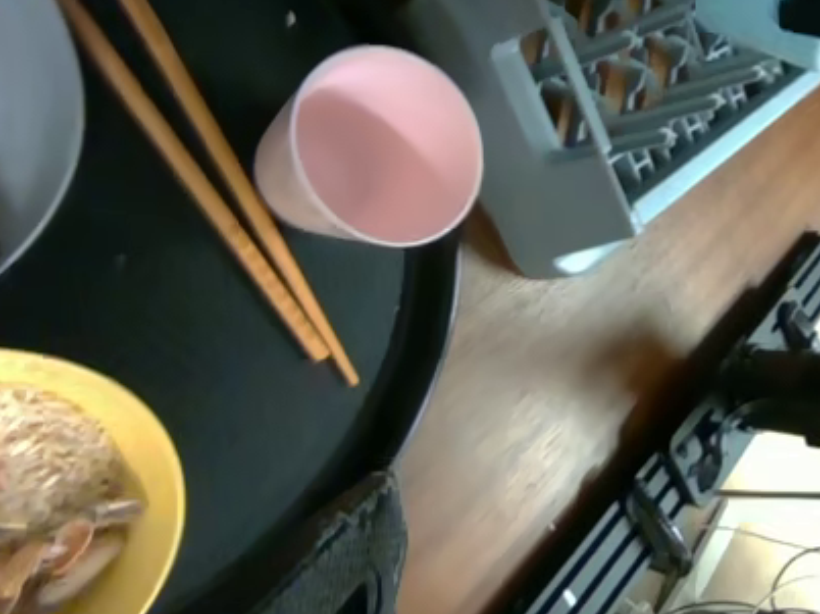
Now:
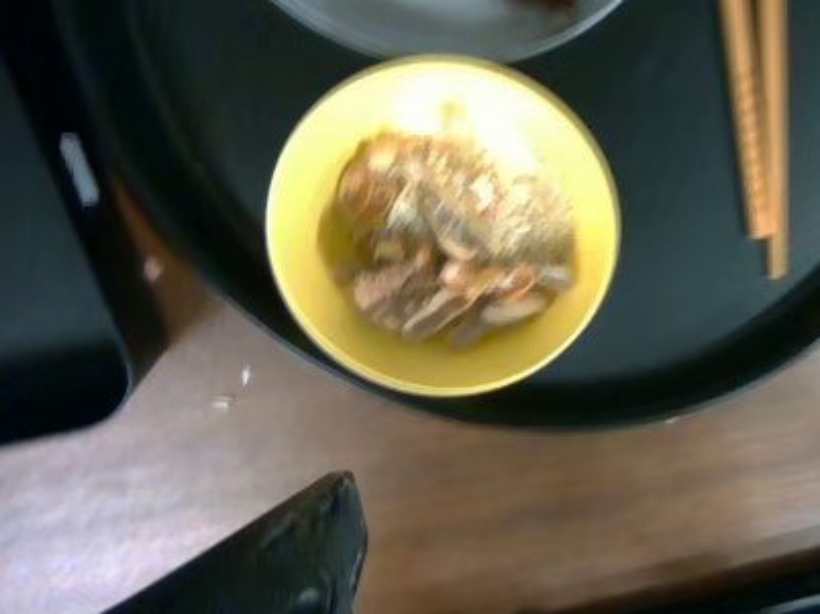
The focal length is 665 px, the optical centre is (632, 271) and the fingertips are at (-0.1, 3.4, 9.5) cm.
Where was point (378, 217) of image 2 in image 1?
out of view
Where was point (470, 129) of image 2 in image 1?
out of view
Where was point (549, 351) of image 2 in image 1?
[147, 595]
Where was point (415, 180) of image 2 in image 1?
out of view
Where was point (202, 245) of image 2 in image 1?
out of view
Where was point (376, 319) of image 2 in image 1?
out of view
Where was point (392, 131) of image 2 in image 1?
out of view
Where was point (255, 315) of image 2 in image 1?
out of view
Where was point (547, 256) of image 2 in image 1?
[98, 491]
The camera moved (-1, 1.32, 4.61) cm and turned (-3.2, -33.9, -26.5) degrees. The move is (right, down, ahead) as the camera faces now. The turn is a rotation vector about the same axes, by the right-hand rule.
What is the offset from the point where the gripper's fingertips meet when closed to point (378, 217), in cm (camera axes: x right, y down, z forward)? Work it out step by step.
Match in image 1: out of view, so can't triangulate
Depth by eye ≈ 26.0 cm
Right of the camera = (x − centre x) × depth / focal length = (378 − 632) × 26.0 / 665 = -9.9 cm
Down from the camera = (y − centre y) × depth / focal length = (217 − 271) × 26.0 / 665 = -2.1 cm
Offset = (right, down, depth) − fingertips = (-9.9, -2.1, 26.0) − (-0.1, 3.4, 9.5) = (-9.8, -5.5, 16.5) cm
Between the fingers? no
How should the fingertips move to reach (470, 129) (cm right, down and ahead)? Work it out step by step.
Match in image 1: out of view, so can't triangulate
Depth by eye ≈ 26.1 cm
Right of the camera = (x − centre x) × depth / focal length = (470 − 632) × 26.1 / 665 = -6.4 cm
Down from the camera = (y − centre y) × depth / focal length = (129 − 271) × 26.1 / 665 = -5.6 cm
Offset = (right, down, depth) − fingertips = (-6.4, -5.6, 26.1) − (-0.1, 3.4, 9.5) = (-6.3, -9.0, 16.6) cm
Between the fingers? no
